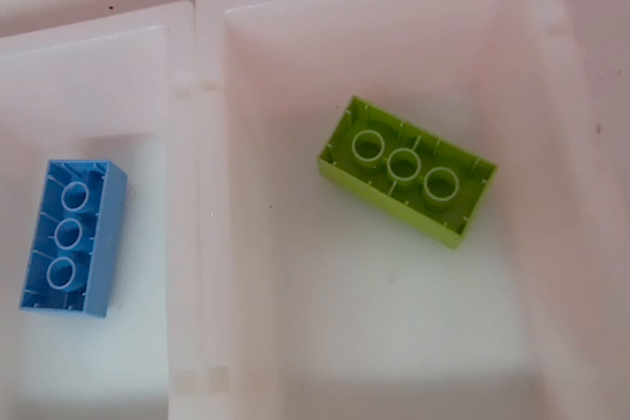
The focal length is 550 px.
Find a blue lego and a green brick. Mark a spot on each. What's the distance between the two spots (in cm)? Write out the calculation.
Blue lego: at (78, 214), depth ≈ 24.6 cm
Green brick: at (405, 183), depth ≈ 21.8 cm
Offset across the image ≈ 13.9 cm
Depth offset = 24.6 - 21.8 = 2.8 cm
Total distance = sqrt(offset across the image^2 + depth offset^2) = sqrt(13.9^2 + 2.8^2) = 14.2 cm
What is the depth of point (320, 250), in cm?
23.5
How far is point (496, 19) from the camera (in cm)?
20.4
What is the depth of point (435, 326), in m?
0.217
